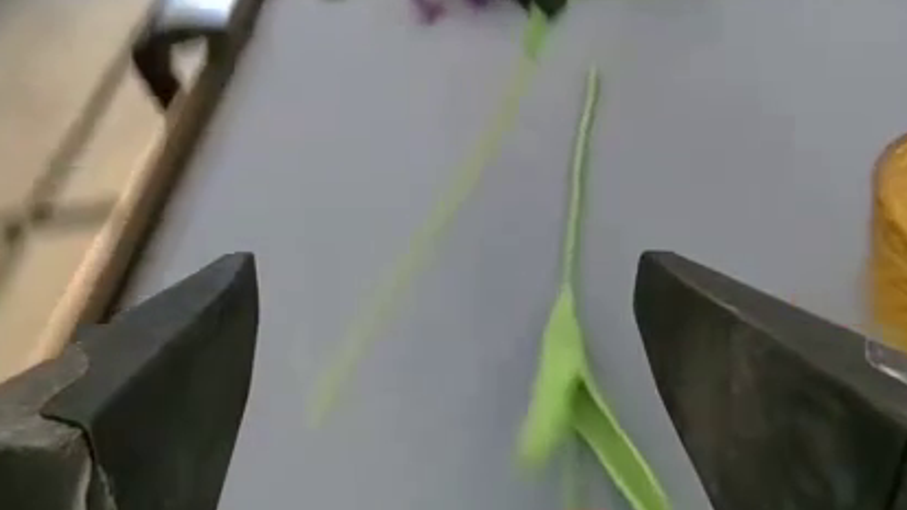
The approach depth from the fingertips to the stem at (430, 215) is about 0.284 m.
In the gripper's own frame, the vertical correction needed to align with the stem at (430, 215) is 0.115 m down.
